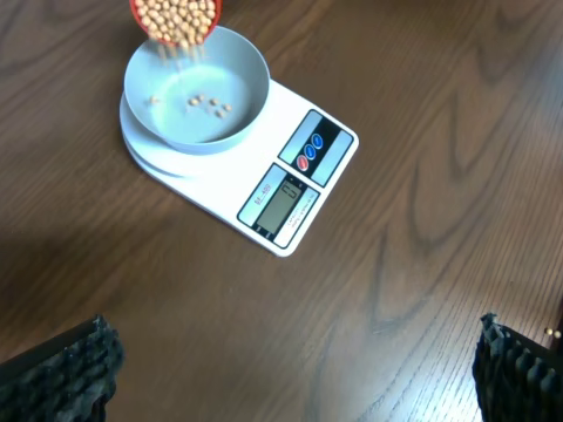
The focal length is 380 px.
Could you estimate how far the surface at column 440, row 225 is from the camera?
15.3 in.
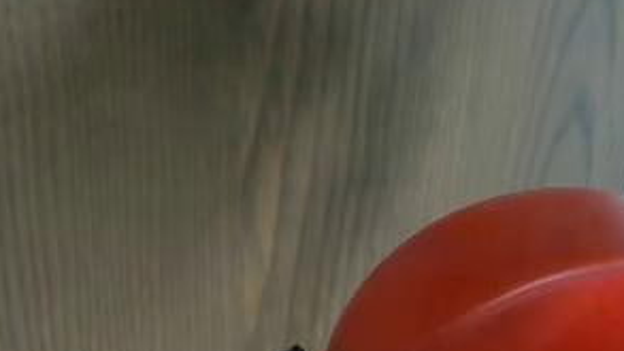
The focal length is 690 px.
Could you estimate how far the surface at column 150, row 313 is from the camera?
11.3 in.
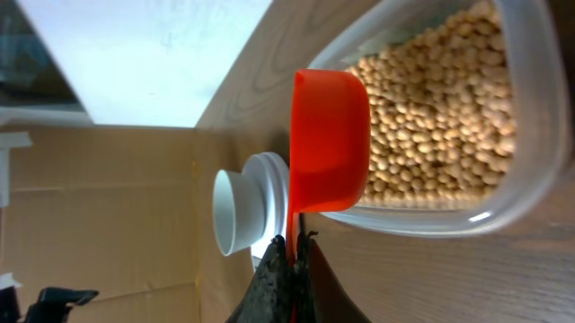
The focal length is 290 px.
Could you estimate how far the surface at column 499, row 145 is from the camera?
5.1 in.
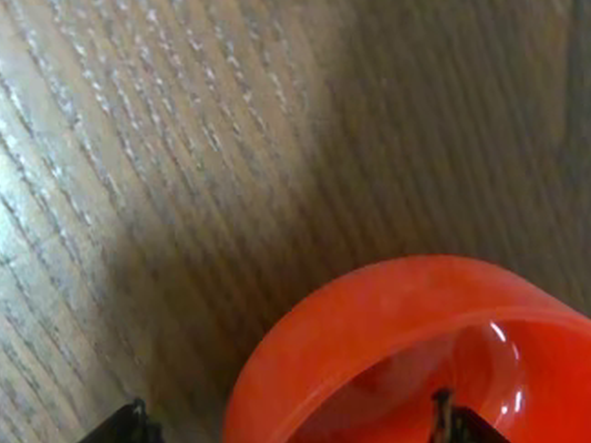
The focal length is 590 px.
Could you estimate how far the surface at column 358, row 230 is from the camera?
4.1 in.
